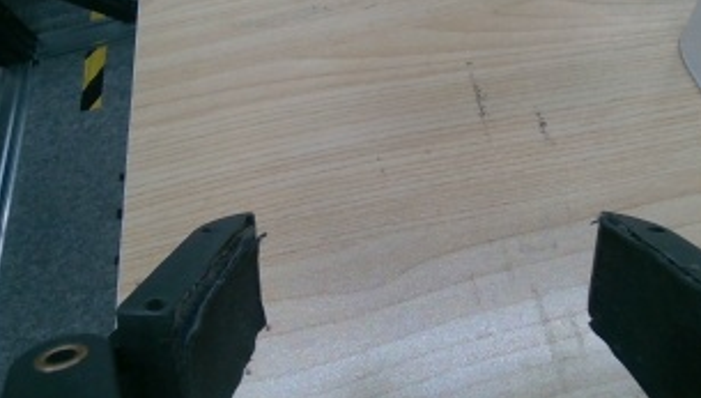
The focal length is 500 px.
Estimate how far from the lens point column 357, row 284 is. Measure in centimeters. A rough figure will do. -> 17 cm
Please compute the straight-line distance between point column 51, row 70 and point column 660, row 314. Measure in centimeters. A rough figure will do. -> 135 cm
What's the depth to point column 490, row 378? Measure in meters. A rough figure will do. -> 0.15 m
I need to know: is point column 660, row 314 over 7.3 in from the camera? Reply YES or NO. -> NO
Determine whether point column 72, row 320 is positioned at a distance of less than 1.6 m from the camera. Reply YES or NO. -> YES
